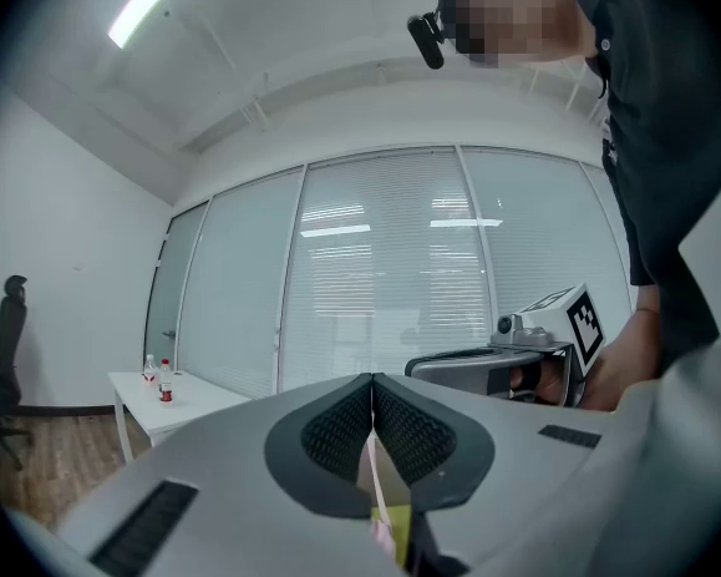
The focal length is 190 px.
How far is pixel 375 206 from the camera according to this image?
40.94 inches

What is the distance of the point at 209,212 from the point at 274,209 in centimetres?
86.7

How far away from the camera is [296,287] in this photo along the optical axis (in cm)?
104.3

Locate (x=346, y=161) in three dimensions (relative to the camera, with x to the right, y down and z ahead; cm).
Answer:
(-10.6, -90.5, 118.4)

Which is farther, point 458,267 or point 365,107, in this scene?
point 365,107

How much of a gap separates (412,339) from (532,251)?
79.2 cm

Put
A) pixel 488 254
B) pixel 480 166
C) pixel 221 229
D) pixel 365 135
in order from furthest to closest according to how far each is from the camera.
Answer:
pixel 221 229
pixel 365 135
pixel 480 166
pixel 488 254

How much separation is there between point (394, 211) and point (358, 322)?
2.109ft

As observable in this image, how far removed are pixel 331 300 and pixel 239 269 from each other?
735 millimetres

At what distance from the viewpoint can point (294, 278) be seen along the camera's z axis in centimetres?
106.0

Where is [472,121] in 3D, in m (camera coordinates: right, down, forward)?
(0.852, -1.295, 1.010)

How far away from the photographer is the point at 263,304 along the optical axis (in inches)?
41.93

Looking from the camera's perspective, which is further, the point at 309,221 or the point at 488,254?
the point at 309,221

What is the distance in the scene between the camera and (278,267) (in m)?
1.096

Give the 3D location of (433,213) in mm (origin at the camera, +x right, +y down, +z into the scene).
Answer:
(401, -411, 942)

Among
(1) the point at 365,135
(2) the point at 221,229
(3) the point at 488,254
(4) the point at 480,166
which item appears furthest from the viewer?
(2) the point at 221,229

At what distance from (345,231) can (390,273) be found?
0.367 metres

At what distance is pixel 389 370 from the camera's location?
83.4 centimetres

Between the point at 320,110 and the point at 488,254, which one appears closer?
the point at 488,254

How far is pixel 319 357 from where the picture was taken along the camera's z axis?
3.054ft

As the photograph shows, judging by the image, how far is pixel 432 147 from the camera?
40.65 inches

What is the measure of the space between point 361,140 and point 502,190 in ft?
3.400

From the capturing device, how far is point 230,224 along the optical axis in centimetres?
131.5
